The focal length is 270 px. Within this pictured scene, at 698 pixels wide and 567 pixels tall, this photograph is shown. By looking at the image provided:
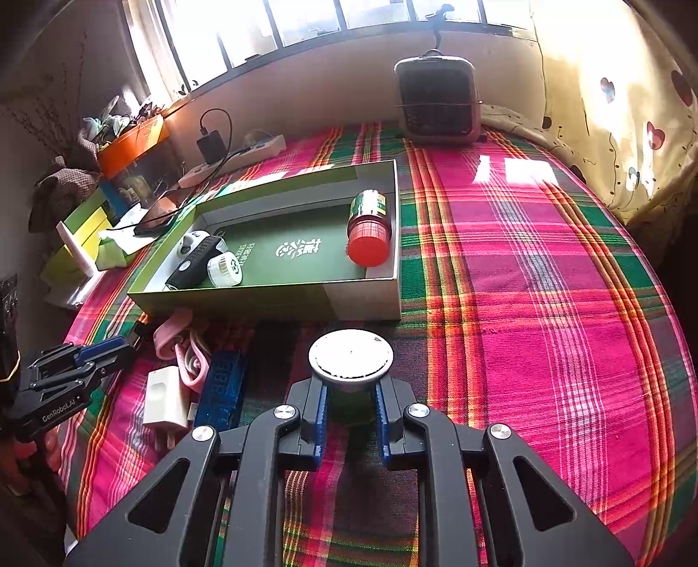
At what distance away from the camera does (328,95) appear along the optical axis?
0.450 m

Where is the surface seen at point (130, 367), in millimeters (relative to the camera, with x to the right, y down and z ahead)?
(-198, 68, 180)

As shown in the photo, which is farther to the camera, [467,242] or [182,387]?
[467,242]

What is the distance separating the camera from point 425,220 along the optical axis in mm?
213

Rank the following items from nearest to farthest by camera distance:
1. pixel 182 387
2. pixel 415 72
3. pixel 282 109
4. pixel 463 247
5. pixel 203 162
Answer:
pixel 182 387
pixel 463 247
pixel 415 72
pixel 282 109
pixel 203 162

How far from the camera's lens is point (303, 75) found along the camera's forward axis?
420mm

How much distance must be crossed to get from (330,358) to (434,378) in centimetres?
5.8

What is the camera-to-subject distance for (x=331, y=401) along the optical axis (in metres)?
0.102

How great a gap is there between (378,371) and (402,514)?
70 millimetres

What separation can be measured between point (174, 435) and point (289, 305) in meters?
0.116

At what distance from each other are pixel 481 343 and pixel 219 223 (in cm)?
30.4

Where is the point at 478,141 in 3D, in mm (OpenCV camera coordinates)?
(198, -226, 322)

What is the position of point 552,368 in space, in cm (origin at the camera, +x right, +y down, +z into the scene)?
(11.0, 4.1, 10.9)

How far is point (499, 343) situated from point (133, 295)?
11.32 inches

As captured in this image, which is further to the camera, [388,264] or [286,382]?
[388,264]

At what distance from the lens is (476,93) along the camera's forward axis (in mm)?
250

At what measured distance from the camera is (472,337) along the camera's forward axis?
13.6 centimetres

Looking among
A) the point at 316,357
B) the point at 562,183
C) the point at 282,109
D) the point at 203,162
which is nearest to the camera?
the point at 316,357

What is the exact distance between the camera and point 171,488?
0.046m

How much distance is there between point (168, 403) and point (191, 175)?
1.766ft

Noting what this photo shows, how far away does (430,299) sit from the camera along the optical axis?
0.522 ft

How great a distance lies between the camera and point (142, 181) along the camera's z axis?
498 millimetres

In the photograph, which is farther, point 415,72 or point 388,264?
point 415,72
